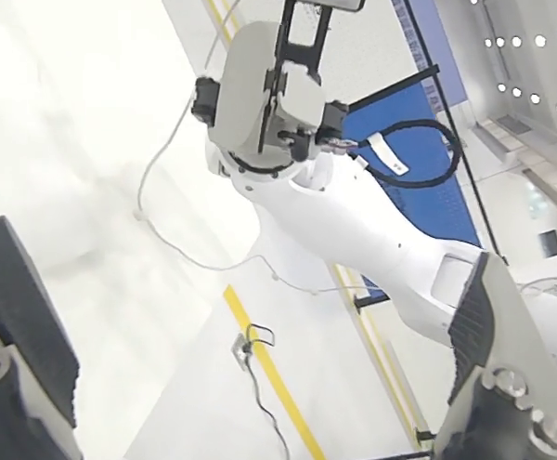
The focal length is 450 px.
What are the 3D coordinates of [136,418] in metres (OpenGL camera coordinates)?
(-0.123, -0.162, -0.374)

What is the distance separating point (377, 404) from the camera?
11.585 ft

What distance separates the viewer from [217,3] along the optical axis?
2940mm

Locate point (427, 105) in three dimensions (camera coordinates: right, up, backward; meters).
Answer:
(0.957, 0.799, -2.881)

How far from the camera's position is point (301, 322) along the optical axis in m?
2.589

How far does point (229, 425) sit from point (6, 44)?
1656 mm

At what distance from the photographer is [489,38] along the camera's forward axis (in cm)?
701.0

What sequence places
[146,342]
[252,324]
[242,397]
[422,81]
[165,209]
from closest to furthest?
[146,342] < [165,209] < [242,397] < [252,324] < [422,81]

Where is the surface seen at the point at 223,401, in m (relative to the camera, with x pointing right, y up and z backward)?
(-0.218, -0.678, -1.735)

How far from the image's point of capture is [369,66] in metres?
2.826

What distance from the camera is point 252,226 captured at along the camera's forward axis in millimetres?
733

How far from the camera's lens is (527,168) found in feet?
22.857

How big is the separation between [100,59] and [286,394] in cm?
198.5

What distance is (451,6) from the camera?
6975 millimetres

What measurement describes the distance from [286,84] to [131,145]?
0.330m

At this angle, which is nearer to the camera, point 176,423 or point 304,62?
point 304,62

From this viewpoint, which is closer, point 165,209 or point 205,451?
point 165,209

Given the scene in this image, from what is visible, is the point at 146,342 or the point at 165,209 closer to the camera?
the point at 146,342

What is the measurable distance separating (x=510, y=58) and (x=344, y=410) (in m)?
6.595

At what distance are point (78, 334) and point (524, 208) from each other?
7.351m

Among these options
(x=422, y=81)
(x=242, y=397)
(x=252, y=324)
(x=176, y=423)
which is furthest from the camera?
(x=422, y=81)

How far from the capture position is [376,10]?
2.684m

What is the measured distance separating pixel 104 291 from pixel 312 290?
256.3 cm
